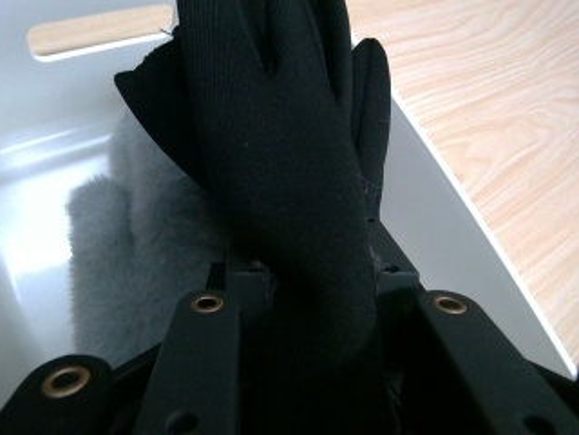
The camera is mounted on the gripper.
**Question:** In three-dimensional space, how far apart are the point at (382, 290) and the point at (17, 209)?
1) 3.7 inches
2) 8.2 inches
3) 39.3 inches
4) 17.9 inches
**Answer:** 2) 8.2 inches

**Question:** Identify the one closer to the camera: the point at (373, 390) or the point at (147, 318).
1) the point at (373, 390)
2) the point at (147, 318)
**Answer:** 1) the point at (373, 390)

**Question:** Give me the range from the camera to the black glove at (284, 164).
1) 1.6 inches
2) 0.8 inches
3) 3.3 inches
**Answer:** 3) 3.3 inches

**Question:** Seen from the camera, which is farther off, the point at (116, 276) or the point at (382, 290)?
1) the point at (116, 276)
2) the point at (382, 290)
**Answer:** 1) the point at (116, 276)

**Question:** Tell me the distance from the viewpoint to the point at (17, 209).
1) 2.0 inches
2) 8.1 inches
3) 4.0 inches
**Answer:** 2) 8.1 inches

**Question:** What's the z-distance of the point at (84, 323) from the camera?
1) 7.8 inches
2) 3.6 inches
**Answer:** 1) 7.8 inches

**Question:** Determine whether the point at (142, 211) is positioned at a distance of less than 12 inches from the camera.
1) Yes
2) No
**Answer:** 1) Yes

